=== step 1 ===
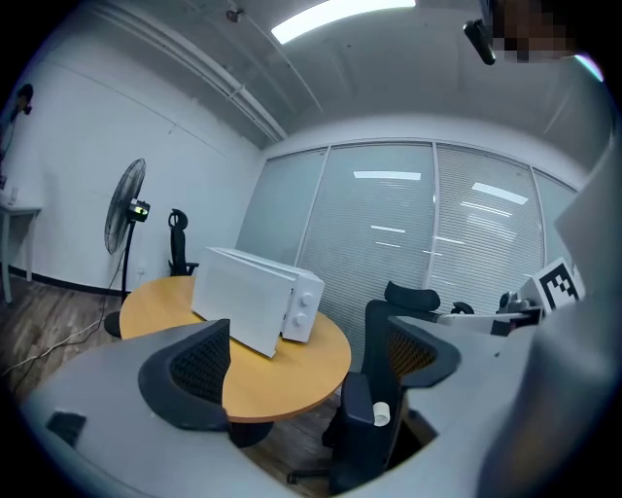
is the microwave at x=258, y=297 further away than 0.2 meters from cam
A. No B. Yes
B.
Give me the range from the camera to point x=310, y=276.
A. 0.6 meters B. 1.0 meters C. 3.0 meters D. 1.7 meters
A.
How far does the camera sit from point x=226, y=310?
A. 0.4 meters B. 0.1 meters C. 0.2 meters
A.
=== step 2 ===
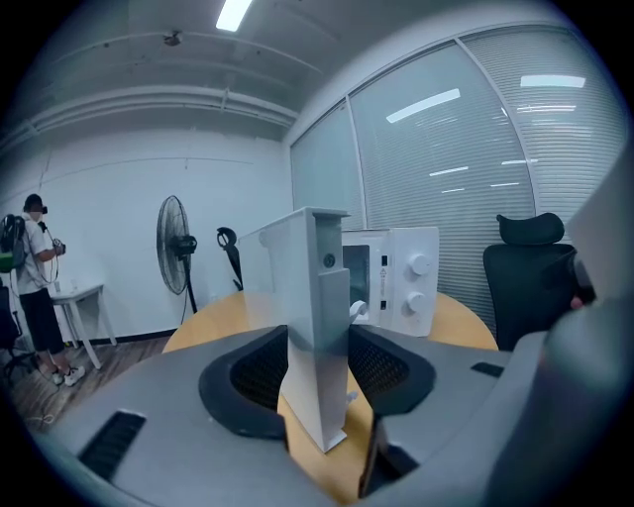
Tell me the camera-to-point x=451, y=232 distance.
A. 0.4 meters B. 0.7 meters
B.
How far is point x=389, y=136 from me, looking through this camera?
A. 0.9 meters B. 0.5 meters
A.
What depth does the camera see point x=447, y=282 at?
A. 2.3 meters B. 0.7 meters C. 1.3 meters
B.
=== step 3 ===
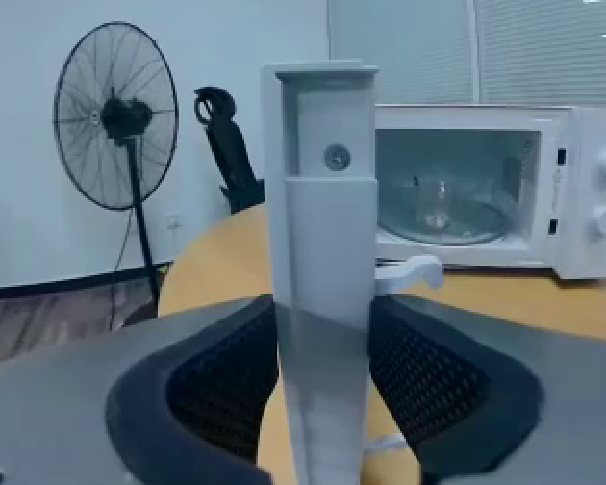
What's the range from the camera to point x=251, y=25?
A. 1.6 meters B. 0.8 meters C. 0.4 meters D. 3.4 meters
A.
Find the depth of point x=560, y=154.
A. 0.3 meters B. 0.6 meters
A.
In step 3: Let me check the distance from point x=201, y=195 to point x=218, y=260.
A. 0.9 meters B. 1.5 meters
B.
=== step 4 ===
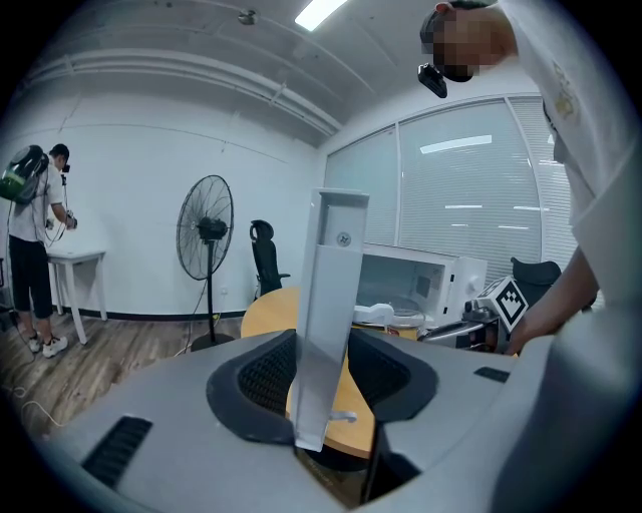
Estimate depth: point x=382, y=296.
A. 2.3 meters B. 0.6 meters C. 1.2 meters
B.
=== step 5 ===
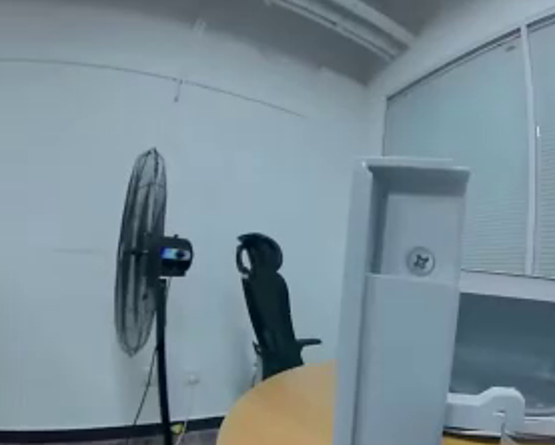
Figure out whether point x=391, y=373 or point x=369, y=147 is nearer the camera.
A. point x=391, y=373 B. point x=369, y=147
A.
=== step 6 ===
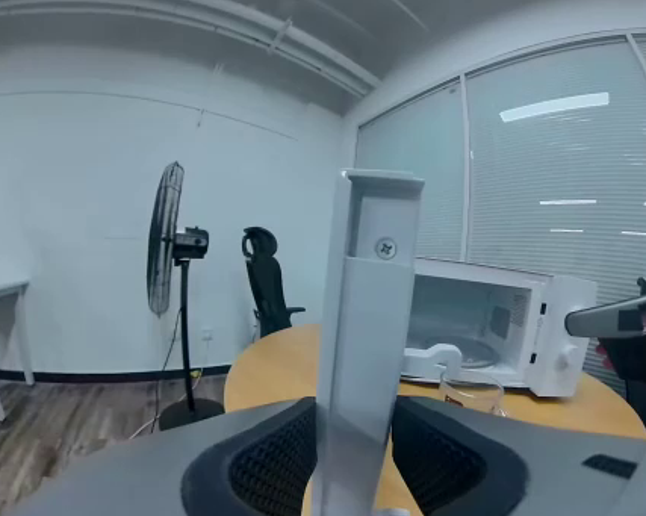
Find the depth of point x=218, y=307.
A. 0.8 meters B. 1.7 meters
B.
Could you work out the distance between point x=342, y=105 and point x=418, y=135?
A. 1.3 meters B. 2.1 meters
A.
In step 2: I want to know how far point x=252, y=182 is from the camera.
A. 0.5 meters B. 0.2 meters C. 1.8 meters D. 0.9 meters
C.
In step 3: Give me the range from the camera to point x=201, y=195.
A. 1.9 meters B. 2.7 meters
A.
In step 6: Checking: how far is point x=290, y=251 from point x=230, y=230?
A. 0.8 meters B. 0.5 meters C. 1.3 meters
B.
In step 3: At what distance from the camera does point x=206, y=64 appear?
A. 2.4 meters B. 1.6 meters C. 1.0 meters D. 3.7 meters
B.
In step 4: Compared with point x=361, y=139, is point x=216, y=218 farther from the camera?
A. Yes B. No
B.
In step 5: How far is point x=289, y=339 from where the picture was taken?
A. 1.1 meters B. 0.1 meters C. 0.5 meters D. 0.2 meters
A.
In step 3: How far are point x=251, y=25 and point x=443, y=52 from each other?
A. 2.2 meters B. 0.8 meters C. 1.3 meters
C.
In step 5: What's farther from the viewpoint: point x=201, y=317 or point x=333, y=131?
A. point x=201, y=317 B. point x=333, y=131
B.
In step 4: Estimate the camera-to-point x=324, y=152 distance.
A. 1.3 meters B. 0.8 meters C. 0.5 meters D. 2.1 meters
D.
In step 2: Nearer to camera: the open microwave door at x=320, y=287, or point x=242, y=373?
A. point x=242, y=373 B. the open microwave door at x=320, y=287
A.
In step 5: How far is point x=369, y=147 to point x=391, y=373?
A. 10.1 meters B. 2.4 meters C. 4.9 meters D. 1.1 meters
B.
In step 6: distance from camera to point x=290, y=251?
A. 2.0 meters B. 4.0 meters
A.
